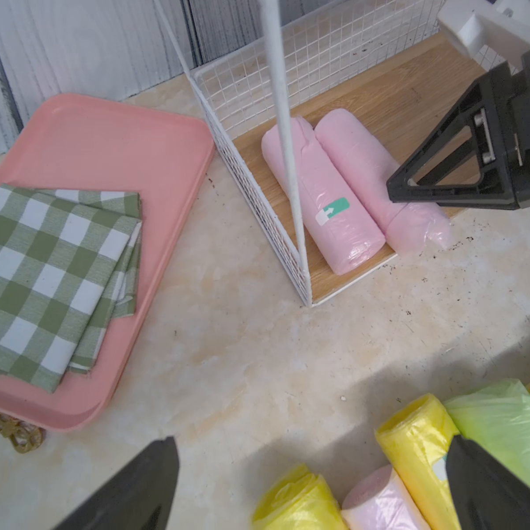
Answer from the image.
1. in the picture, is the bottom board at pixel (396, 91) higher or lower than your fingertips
higher
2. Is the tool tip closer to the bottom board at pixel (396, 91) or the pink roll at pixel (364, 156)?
pink roll
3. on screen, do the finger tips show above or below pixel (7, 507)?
above
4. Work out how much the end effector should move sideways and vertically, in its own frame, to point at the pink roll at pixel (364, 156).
0.052 m right and 0.063 m up
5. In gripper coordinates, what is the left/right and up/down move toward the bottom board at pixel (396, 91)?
0.103 m right and 0.115 m up
